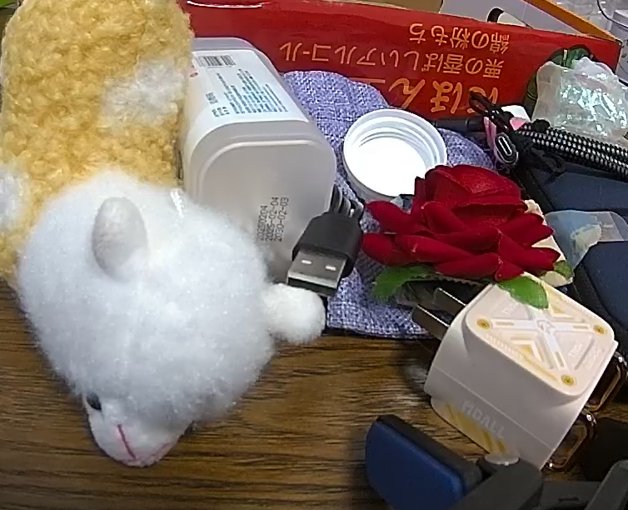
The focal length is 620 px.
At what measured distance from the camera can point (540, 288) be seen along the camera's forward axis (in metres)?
0.173

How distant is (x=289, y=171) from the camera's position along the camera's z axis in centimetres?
16.6

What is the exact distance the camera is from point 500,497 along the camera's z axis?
8.7cm

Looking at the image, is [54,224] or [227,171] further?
[227,171]

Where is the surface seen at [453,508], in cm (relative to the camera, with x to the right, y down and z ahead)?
(2.2, 3.6, 8.4)

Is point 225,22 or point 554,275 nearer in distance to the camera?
point 554,275

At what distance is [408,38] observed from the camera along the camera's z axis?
0.285 m

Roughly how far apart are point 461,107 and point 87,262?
0.249 metres

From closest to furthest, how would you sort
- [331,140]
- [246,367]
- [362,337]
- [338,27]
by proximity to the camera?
1. [246,367]
2. [362,337]
3. [331,140]
4. [338,27]

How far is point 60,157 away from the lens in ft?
0.470

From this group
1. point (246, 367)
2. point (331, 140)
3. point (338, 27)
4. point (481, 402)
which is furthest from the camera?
point (338, 27)

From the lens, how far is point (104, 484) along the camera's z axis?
0.137 meters

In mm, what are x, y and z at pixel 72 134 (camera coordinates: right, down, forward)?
(-59, -30, 144)

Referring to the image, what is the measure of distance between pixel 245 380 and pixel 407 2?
453 millimetres

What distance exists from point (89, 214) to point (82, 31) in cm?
4.9

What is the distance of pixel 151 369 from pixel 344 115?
0.176m

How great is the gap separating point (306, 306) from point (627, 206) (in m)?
0.157

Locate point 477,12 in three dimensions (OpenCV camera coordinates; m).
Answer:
(0.136, -0.187, 0.456)

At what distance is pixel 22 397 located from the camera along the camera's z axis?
0.501 feet

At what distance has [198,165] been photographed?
0.517 feet

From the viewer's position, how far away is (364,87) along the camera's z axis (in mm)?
282

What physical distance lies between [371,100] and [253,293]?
173 millimetres

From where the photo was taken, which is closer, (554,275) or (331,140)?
(554,275)
